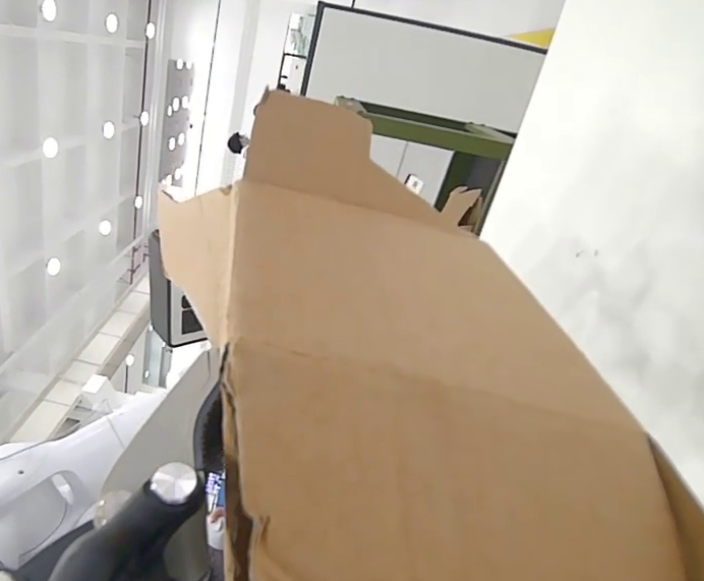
- From the camera's point of view, which is nearer: the spot at pixel [696, 411] or the spot at pixel [484, 425]?
= spot at pixel [484, 425]
- Work out how far the spot at pixel [668, 136] is from the spot at pixel [484, 425]. I need it in centimetres. Round it. Digits only.
= 33
- The spot at pixel [370, 212] or the cardboard at [427, 459]: which one is farther away from the camera?
= spot at pixel [370, 212]
